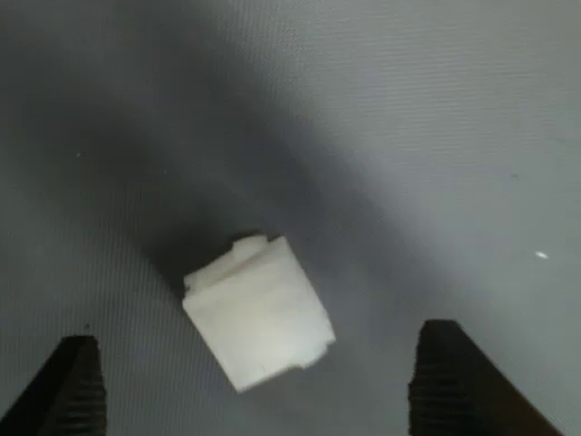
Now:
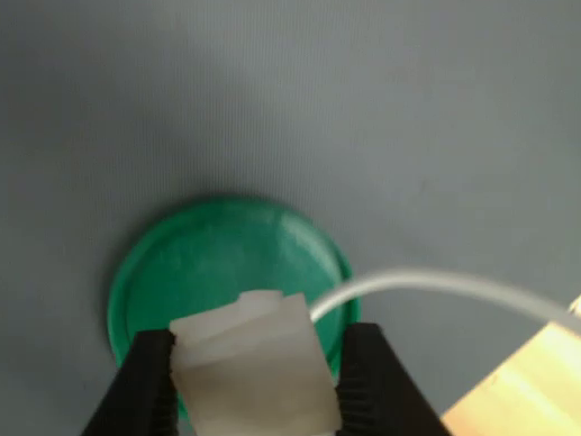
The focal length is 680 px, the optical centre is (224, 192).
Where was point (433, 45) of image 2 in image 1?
out of view
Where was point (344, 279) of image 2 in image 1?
out of view
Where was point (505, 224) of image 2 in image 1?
out of view
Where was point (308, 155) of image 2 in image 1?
out of view
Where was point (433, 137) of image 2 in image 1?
out of view
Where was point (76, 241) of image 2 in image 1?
out of view
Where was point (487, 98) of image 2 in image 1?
out of view
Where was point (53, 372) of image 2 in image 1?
out of view
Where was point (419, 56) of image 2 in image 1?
out of view
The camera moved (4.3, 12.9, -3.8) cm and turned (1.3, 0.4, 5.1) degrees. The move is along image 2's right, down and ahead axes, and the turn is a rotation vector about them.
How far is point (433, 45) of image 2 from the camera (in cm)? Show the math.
In image 1: out of view, so can't triangulate
Estimated depth: about 21.1 cm
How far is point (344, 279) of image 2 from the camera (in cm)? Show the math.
In image 1: out of view, so can't triangulate
Estimated depth: about 23.3 cm
